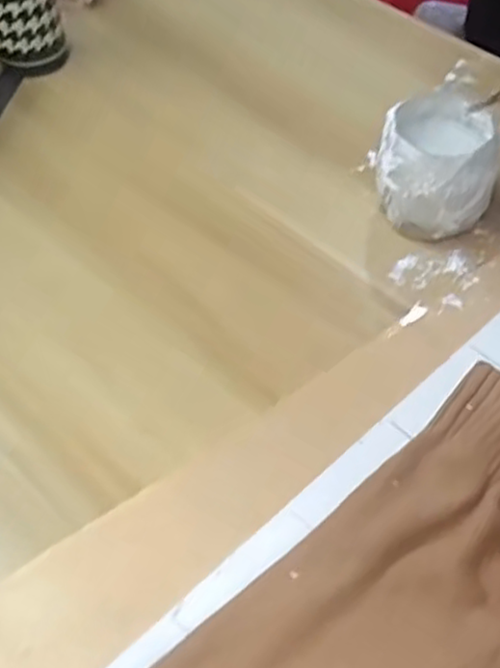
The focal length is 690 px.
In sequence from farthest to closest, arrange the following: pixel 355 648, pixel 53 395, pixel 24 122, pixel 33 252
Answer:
pixel 24 122 > pixel 33 252 > pixel 53 395 > pixel 355 648

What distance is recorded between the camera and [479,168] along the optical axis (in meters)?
0.493

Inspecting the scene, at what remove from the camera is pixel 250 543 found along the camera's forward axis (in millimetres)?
412

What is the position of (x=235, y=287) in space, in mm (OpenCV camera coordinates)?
(-9, -33, 536)

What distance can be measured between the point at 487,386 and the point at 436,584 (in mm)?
142

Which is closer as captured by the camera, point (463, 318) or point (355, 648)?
point (355, 648)

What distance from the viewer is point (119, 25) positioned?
2.493 feet

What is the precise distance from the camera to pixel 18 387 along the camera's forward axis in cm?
50.0

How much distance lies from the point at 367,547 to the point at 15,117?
0.523 metres

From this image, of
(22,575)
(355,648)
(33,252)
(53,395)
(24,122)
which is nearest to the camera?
(355,648)

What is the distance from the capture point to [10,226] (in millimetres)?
590

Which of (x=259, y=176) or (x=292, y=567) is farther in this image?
(x=259, y=176)

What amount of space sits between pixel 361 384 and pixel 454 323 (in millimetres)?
83

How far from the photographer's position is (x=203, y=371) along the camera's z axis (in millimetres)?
495

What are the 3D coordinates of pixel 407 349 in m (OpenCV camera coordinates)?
(0.112, 0.012, 0.487)

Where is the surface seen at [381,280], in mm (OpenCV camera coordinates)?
(102, -40, 532)

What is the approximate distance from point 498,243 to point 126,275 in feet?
0.957

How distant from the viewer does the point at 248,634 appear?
0.355m

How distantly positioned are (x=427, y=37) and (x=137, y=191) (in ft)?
1.080

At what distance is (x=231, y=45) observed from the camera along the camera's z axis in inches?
28.89

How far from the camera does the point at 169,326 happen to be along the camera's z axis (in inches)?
20.43

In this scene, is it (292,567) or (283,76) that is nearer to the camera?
(292,567)

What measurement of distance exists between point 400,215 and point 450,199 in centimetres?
4.4
